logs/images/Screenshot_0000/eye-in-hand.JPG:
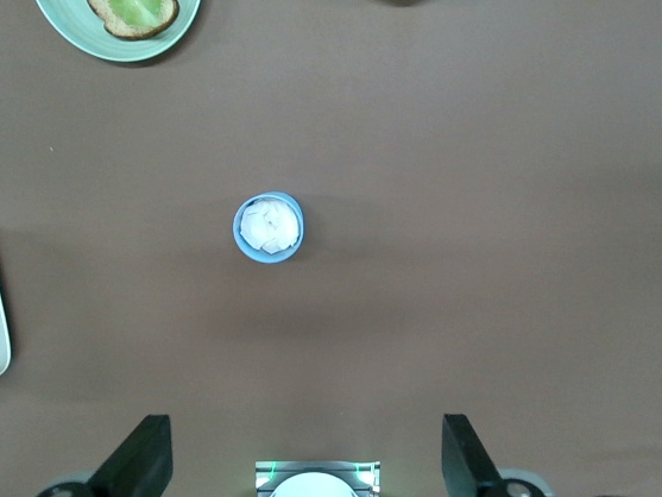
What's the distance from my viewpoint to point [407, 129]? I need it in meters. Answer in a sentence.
That's 0.593 m.
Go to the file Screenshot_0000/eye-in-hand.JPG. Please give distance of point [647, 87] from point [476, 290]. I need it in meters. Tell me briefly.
Best guess: 0.340 m.
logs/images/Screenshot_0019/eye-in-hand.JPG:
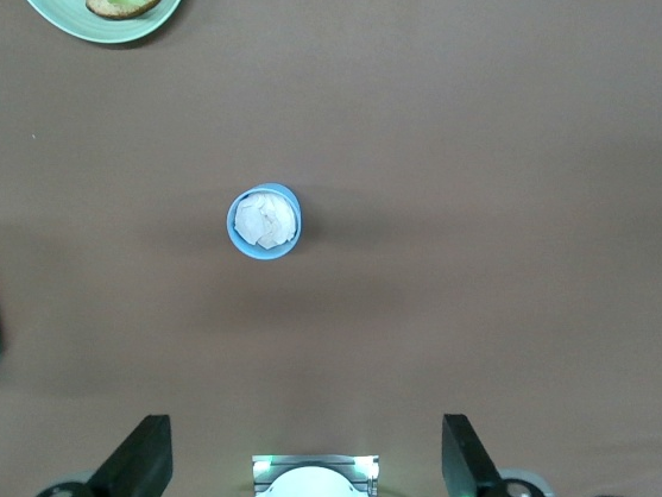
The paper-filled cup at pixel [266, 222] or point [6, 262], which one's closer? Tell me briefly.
the paper-filled cup at pixel [266, 222]
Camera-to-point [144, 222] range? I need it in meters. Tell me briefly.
Estimated at 0.600 m.
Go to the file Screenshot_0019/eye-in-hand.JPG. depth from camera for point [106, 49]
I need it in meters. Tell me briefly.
Depth: 0.538 m.
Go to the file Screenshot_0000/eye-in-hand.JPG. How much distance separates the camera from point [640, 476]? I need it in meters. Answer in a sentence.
I'd estimate 0.727 m.
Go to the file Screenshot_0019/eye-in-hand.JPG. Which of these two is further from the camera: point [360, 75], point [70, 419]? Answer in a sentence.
I'd go with point [70, 419].
